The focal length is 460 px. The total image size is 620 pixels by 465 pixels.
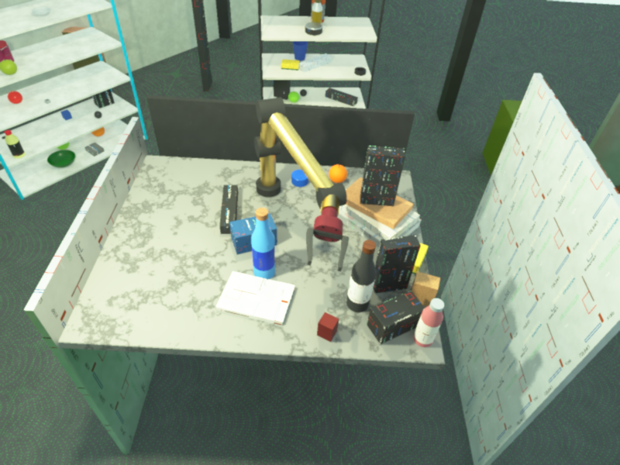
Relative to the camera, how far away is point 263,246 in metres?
1.177

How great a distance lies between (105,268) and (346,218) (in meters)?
0.707

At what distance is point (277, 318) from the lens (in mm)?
1173

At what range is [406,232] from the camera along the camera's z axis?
1.390 m

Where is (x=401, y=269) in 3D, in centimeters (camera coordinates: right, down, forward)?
(23.9, 9.6, 120.4)

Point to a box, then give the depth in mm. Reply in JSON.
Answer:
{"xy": [394, 317], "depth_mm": 1119}

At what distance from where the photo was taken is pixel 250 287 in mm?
1238

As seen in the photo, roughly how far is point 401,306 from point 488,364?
652 millimetres

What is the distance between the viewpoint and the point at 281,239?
138.5 centimetres

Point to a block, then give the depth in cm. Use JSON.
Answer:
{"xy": [327, 326], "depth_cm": 111.4}

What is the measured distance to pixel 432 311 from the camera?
3.494 ft

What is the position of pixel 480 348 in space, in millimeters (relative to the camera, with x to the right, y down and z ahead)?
(616, 417, 1667)

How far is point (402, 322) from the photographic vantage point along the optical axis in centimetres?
112.5

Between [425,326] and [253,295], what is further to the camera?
[253,295]

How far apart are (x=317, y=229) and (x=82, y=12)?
1.935 m

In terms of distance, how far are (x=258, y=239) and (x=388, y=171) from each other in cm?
42.0

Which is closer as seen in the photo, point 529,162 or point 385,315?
point 385,315

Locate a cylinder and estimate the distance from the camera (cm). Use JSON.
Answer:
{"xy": [299, 178], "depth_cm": 154.1}

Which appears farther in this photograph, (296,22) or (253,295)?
(296,22)

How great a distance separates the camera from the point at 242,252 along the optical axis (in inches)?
52.55
